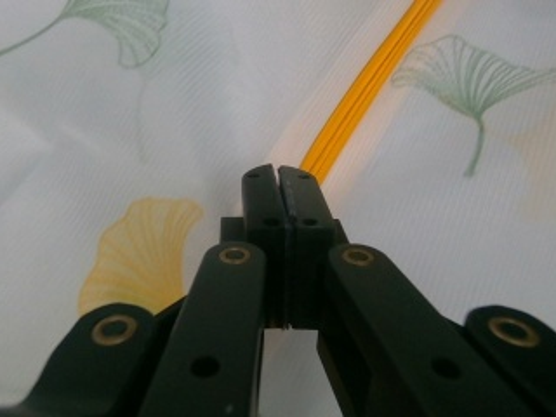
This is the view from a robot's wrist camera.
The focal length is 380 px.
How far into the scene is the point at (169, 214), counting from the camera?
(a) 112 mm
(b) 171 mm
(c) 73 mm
a
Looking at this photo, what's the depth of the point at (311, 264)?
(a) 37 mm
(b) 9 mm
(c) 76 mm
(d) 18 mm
c
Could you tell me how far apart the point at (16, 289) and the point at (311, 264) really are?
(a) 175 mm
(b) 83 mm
b
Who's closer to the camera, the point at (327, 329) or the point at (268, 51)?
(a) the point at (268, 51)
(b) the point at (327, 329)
b
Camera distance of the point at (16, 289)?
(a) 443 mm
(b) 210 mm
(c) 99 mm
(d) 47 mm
c
